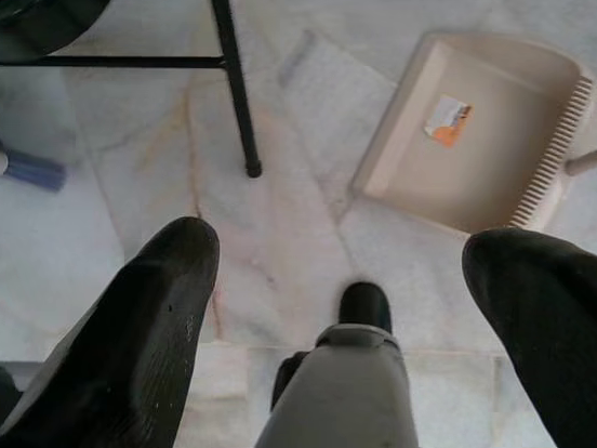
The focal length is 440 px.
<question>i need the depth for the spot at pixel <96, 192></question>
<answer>26.7 in</answer>
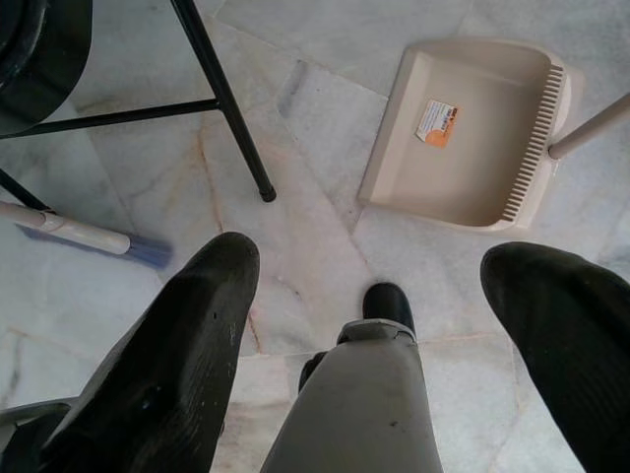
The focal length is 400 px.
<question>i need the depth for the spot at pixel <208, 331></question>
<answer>2.6 in</answer>
